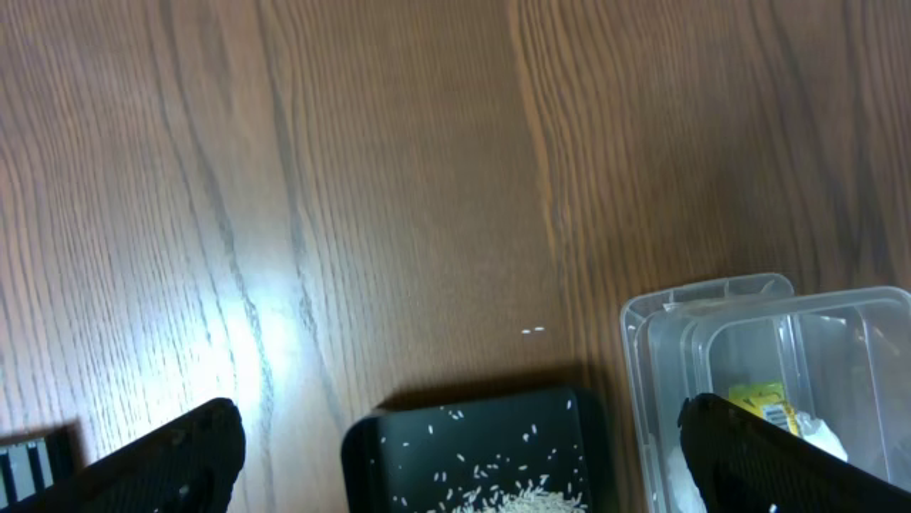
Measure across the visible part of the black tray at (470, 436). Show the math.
Actual size: about 20.9 cm
Edge pixels: (342, 448), (608, 448)
Size in the image = 608 - 342 = 266 px
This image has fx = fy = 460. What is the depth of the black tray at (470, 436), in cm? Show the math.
Depth = focal length * actual size / size in the image = 460 * 20.9 / 266 = 36.1 cm
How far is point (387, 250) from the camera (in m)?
0.36
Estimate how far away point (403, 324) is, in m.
0.36
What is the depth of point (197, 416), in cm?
8.2
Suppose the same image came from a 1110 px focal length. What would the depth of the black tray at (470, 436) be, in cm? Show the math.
Depth = focal length * actual size / size in the image = 1110 * 20.9 / 266 = 87.2 cm
